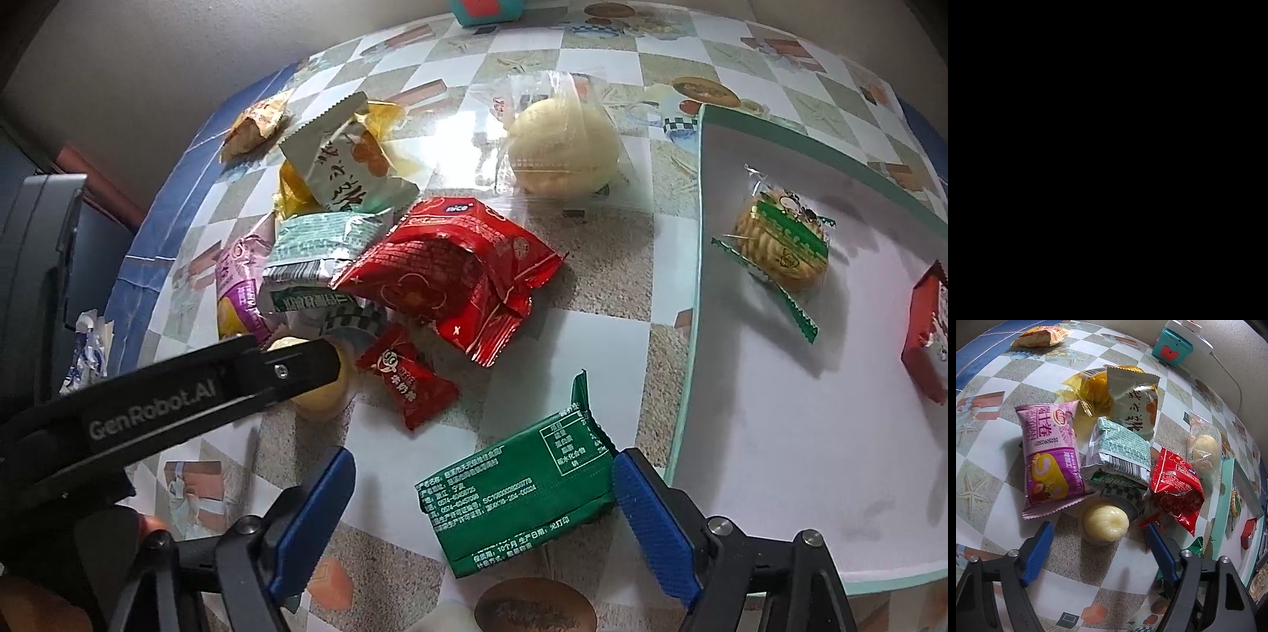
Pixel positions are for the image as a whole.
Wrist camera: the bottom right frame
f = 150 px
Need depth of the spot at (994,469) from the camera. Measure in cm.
11.4 cm
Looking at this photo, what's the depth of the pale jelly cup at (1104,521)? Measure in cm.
10.6 cm
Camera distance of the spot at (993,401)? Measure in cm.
12.6 cm
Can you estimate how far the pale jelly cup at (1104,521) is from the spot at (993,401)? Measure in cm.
20.0 cm
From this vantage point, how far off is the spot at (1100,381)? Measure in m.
0.132 m
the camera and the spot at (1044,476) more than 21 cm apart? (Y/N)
N
